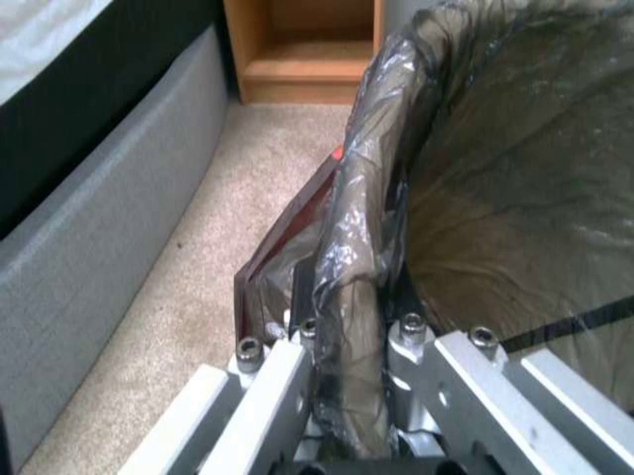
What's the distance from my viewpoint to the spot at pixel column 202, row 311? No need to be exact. approx. 57cm
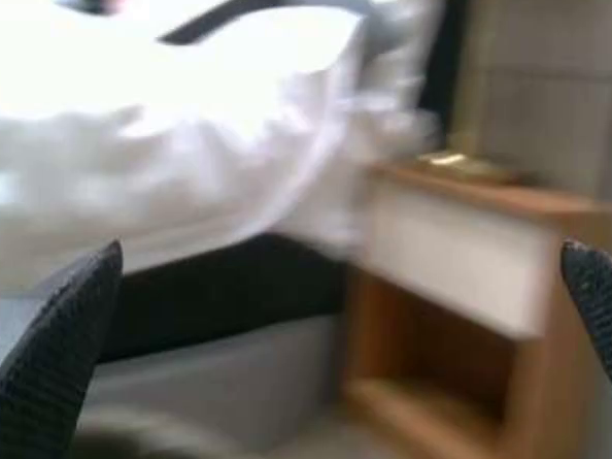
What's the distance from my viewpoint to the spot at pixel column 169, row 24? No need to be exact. approx. 83cm
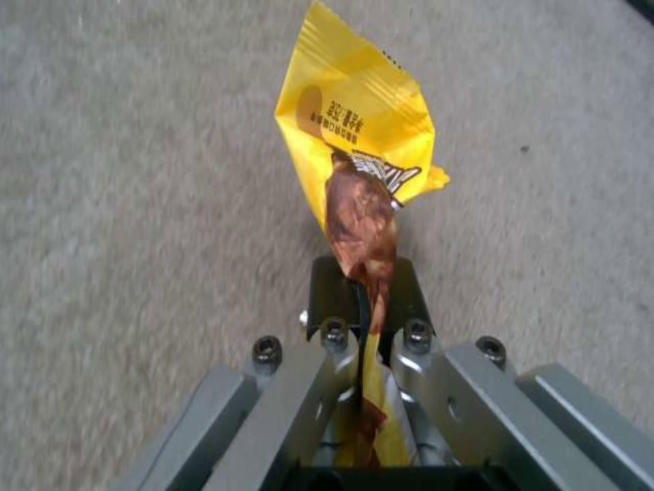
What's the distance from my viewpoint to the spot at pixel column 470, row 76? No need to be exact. approx. 23cm
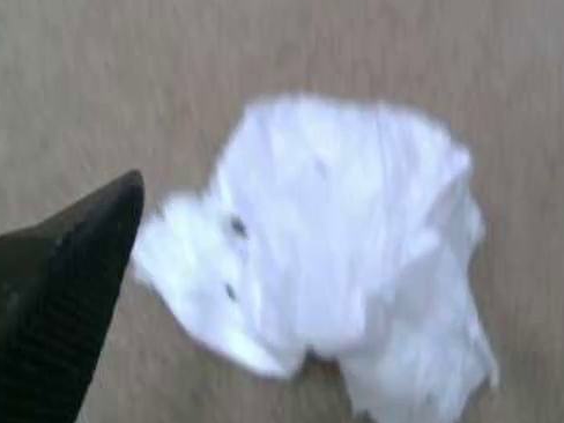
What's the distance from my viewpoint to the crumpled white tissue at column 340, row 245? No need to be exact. approx. 19cm
